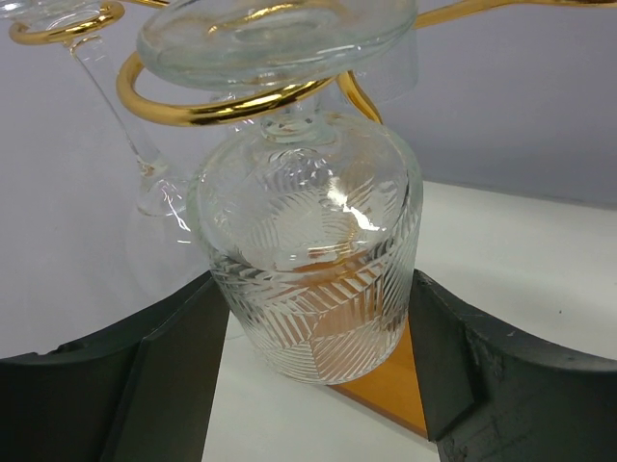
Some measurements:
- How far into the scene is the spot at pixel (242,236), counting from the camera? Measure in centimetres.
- approx. 10.4 centimeters
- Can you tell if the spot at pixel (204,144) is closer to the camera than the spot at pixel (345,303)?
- nope
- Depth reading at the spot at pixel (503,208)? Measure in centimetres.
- approx. 49.5 centimeters
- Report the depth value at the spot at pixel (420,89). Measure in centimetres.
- approx. 54.8 centimeters
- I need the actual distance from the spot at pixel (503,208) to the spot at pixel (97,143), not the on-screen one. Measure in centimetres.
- approx. 48.3 centimeters
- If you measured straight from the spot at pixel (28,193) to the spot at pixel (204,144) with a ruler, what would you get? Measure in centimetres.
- approx. 21.1 centimeters
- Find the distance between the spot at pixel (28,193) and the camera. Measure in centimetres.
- approx. 31.9 centimeters
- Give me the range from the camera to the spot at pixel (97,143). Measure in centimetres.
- approx. 36.4 centimeters
